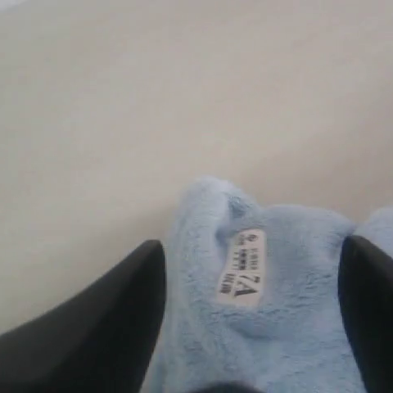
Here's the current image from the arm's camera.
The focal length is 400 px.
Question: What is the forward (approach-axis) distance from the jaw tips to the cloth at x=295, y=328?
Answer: About 0.043 m

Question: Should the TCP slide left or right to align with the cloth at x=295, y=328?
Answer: Right

